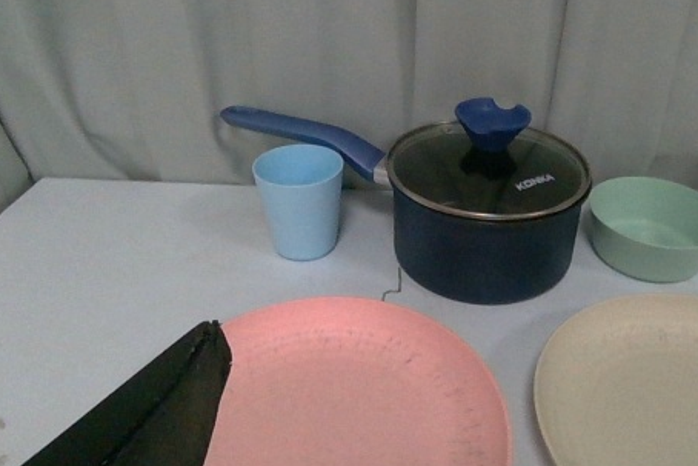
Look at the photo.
Operator: In this photo, is the cream plate at x=632, y=403 on the right or the left side of the gripper?
Robot: right
Operator: Please say which is farther from the gripper's fingertips: the blue cup or the pink plate at x=363, y=436.
Robot: the blue cup
Operator: Quick one: down or up in the image to get the gripper clear of the cream plate at x=632, y=403?
Robot: up
